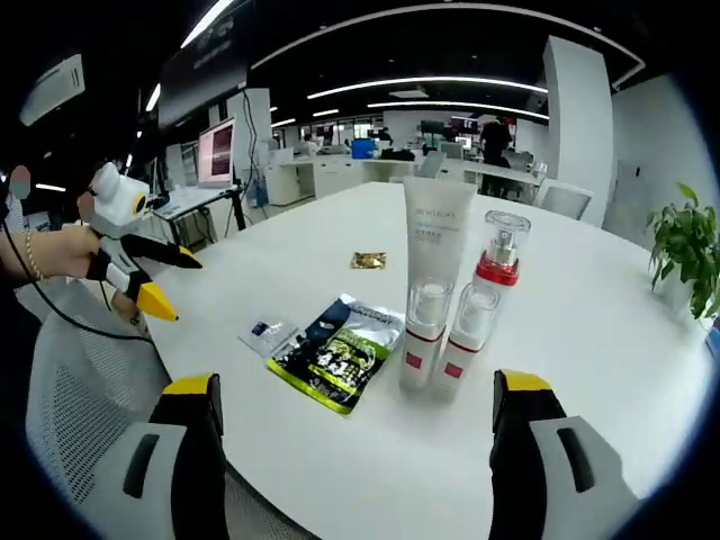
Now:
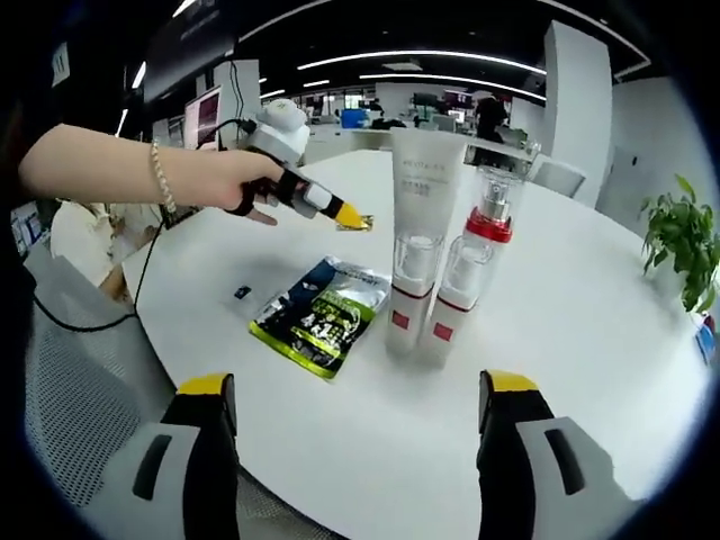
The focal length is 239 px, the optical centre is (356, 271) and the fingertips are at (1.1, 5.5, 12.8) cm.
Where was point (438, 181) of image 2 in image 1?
[448, 229]
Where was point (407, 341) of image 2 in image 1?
[420, 379]
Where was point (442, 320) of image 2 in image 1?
[453, 360]
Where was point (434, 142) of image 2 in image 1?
[445, 191]
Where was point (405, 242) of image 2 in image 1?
[418, 291]
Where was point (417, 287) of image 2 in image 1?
[430, 331]
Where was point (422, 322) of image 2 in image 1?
[434, 362]
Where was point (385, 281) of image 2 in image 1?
[398, 320]
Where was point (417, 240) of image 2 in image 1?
[430, 288]
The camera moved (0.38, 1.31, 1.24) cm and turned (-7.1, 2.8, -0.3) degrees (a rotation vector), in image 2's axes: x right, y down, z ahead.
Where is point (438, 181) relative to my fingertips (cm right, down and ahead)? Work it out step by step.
Match in image 1: (448, 229)
Lens distortion: too large to triangulate
Estimated depth ≈ 16.7 cm
Right of the camera ≈ 6.3 cm
Down from the camera ≈ -6.9 cm
From the fingertips = (right, down, depth) − fingertips = (6.3, -6.9, 16.7) − (1.1, 5.5, 12.8) = (5.2, -12.4, 3.9) cm
Between the fingers? no
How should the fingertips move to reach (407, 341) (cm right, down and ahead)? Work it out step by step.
Match in image 1: (420, 379)
Lens distortion: small
With the camera's turn undone = (420, 379) rotated by (7.1, -2.8, 0.3) degrees = (405, 344)
Shift in y = 344 − 341 = 3 px, too small to triangulate
Estimated depth ≈ 20.2 cm
Right of the camera ≈ 4.6 cm
Down from the camera ≈ 6.2 cm
From the fingertips = (right, down, depth) − fingertips = (4.6, 6.2, 20.2) − (1.1, 5.5, 12.8) = (3.5, 0.7, 7.4) cm
Between the fingers? no
